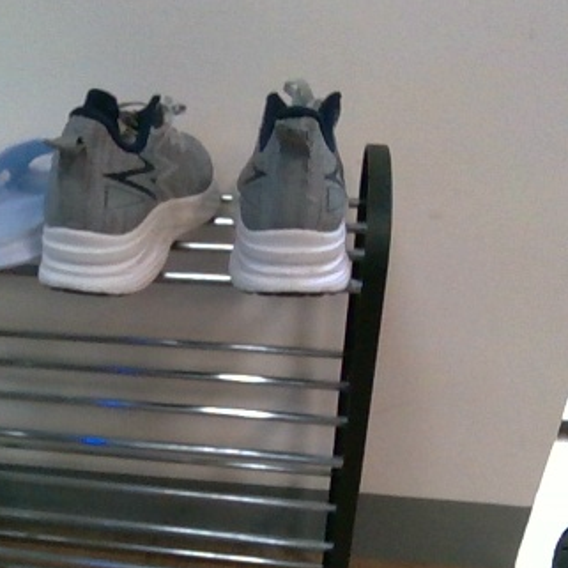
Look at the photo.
(1) If a vertical line is drawn on the image halfway between the sneaker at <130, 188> and the thick white sole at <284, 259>, is the thick white sole to its right or left?
Solution: right
(2) If the sneaker had been mistakenly moved to exactly where the thick white sole is, which way would it need to go back in the image, right or left?
Solution: left
(3) Gust hitting the black shoe rack at <115, 551> on its outward-facing side: would it move right or left in the photo?
Solution: right
